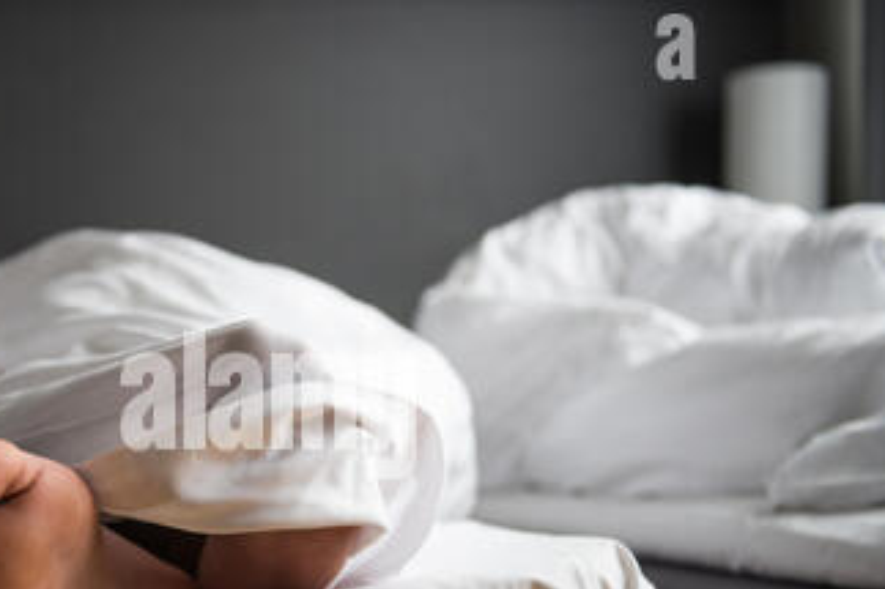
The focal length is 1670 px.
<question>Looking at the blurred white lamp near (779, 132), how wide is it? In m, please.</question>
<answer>roughly 0.14 m</answer>
